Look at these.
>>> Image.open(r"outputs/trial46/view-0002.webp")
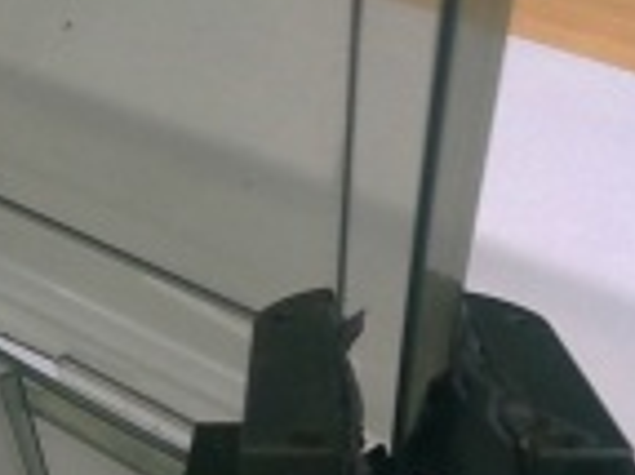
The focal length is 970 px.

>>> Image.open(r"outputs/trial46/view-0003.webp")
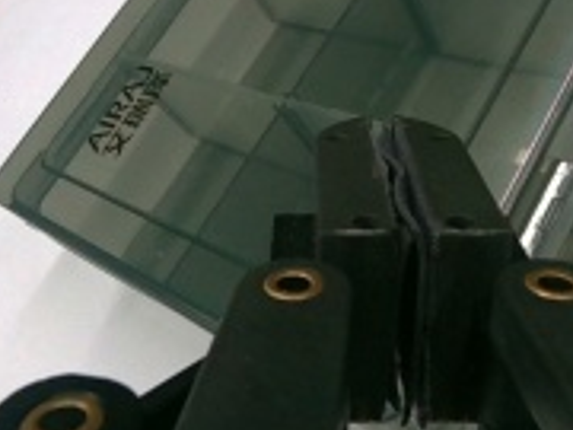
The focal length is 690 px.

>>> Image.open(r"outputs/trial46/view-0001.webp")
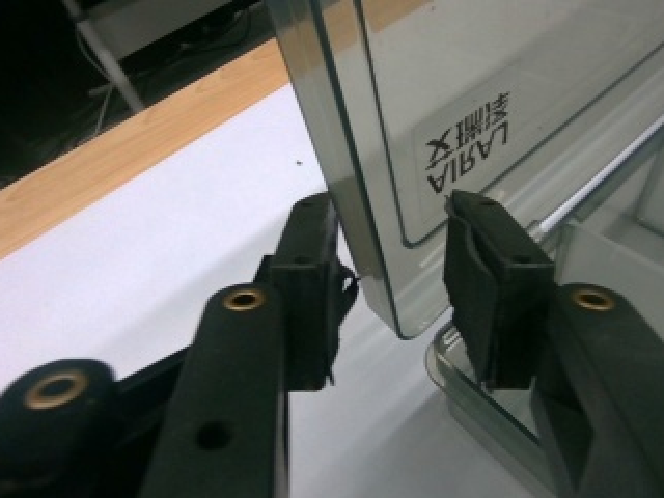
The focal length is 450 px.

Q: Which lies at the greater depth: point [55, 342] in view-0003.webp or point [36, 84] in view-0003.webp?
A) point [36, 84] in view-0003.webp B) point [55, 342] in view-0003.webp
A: A)
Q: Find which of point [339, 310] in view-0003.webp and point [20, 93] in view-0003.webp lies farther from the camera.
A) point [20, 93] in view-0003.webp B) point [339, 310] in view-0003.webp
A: A)
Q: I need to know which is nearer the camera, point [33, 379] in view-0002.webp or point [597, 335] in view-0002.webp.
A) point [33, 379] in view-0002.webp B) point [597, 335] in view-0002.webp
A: A)
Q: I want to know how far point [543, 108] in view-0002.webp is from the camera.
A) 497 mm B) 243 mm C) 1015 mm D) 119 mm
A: B)
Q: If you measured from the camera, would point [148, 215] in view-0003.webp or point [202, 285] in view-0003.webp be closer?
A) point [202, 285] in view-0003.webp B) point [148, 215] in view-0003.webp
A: A)
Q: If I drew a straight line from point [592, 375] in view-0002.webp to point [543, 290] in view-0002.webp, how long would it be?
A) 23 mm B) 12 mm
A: A)
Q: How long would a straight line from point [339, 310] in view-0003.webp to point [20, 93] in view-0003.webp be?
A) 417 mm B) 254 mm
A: B)
